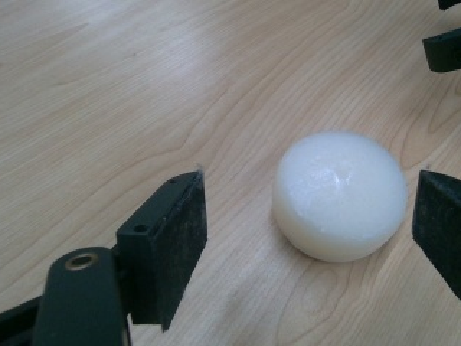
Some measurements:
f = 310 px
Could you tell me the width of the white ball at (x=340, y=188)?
~6 centimetres.
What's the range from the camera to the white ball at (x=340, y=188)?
~14 centimetres.
